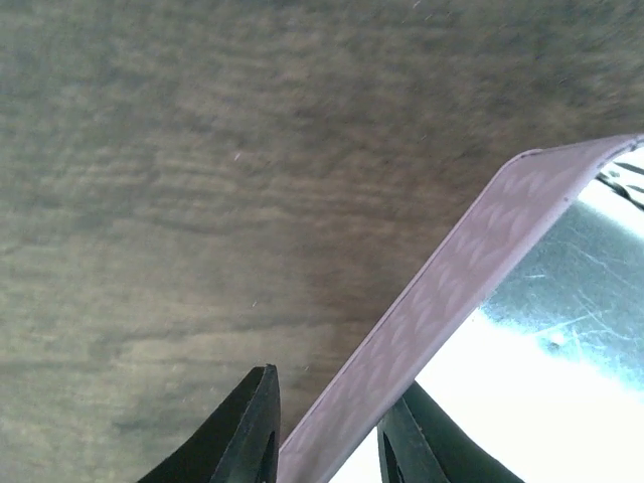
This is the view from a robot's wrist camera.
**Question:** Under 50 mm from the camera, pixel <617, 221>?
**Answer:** No.

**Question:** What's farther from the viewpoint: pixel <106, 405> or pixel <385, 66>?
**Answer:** pixel <106, 405>

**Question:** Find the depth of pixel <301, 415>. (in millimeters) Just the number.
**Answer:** 128

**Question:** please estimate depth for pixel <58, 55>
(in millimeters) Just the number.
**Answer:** 124

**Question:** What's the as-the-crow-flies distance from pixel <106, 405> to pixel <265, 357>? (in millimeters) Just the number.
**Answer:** 64

